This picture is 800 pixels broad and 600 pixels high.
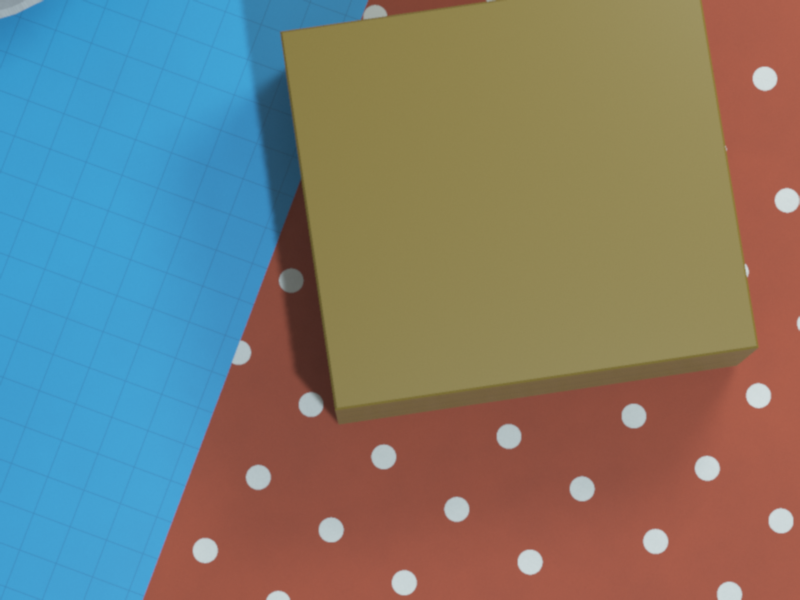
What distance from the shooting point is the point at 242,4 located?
112.3 centimetres

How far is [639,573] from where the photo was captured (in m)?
1.097

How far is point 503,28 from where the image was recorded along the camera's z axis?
3.456ft

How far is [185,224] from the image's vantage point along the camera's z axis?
1.112 m

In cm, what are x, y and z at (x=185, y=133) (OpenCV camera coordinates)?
(-8.4, -6.5, 111.7)

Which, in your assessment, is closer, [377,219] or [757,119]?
[377,219]

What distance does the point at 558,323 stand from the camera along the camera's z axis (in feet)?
3.412

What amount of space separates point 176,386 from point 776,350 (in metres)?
0.234

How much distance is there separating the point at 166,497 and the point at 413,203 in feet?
0.514

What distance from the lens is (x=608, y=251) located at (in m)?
1.043

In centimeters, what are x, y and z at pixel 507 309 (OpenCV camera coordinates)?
(3.9, 0.3, 104.1)

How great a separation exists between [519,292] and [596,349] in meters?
0.035

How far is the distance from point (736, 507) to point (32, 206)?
0.299 metres

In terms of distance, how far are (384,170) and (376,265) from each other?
3.5 cm

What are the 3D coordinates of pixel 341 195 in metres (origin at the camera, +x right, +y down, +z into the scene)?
(-0.022, -0.038, 1.046)

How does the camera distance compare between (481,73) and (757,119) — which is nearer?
(481,73)

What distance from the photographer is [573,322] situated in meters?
1.040

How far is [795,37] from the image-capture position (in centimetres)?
112.3

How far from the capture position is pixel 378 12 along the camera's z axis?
112.4 centimetres

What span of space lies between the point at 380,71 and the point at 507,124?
51mm

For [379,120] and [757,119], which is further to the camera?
[757,119]
